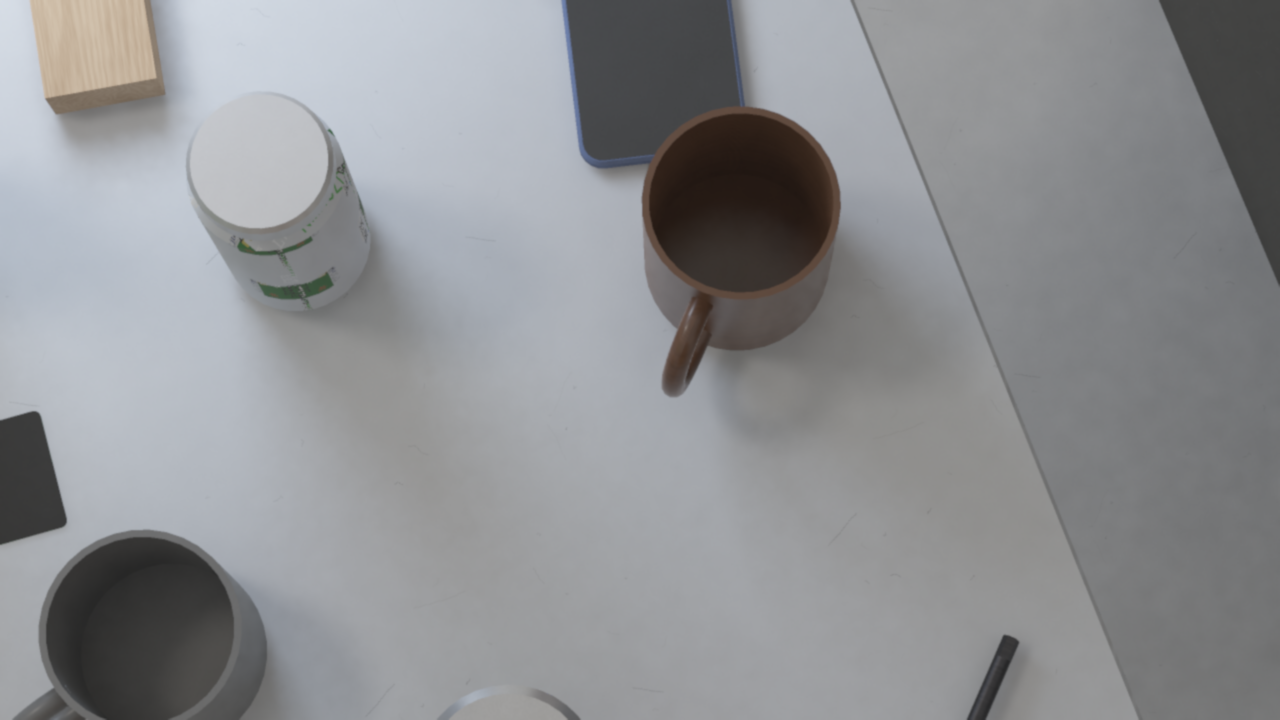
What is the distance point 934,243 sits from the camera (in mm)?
1440

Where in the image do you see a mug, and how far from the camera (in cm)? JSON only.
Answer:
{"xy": [736, 233], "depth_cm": 143.8}

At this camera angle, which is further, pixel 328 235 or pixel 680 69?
pixel 680 69

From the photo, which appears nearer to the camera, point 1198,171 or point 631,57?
point 631,57

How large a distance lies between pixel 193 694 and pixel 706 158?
32.1cm

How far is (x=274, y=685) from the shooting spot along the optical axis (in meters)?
1.404

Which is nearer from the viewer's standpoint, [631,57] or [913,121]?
[631,57]

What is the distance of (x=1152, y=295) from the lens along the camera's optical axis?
7.544ft

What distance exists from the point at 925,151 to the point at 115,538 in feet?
3.603

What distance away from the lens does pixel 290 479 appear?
1.422m

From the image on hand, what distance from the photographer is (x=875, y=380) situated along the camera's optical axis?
142.8cm

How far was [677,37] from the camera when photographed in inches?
57.16

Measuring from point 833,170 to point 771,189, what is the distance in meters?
0.103

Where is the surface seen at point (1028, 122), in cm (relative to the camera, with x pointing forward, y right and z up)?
(232.6, 27.9, 17.1)

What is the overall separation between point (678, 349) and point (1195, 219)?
1.043 meters

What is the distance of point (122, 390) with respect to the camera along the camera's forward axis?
1.431m

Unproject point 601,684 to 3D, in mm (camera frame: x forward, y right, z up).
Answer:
(1402, -17, -140)

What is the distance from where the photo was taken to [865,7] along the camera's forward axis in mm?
2345
